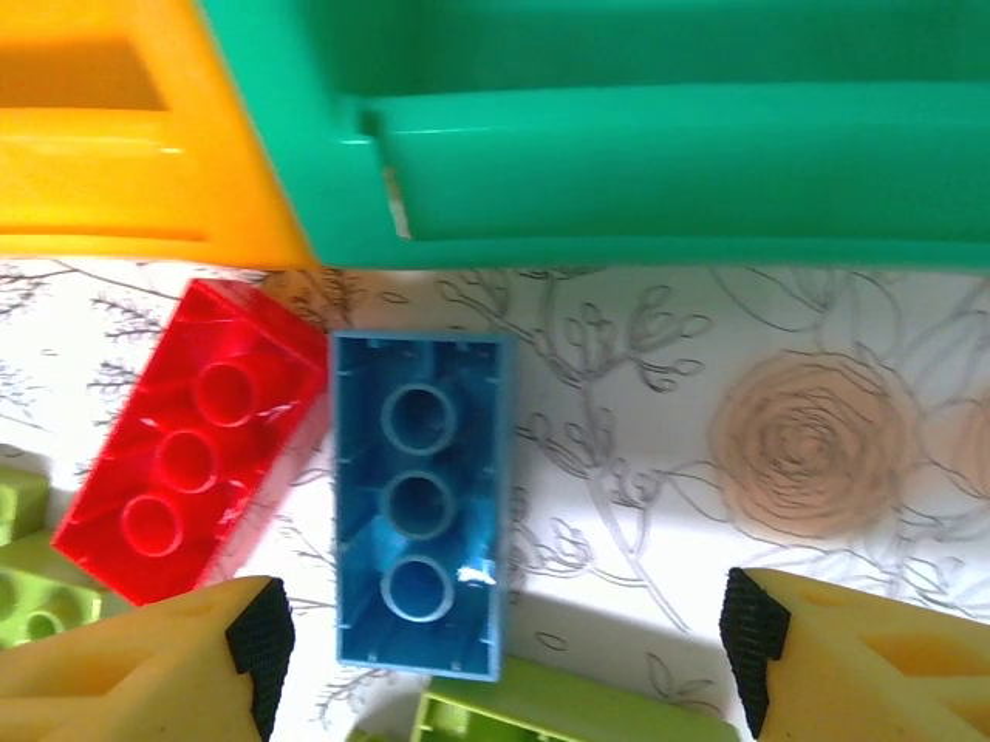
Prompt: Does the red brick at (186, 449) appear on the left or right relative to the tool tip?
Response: left

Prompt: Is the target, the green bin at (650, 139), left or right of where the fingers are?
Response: right

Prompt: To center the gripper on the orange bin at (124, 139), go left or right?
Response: left

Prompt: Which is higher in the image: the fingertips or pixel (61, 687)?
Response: the fingertips

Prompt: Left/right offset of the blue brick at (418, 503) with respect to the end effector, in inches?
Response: left: 0.7

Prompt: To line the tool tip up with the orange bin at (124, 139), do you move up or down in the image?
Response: up

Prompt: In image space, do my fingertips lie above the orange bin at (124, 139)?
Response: no

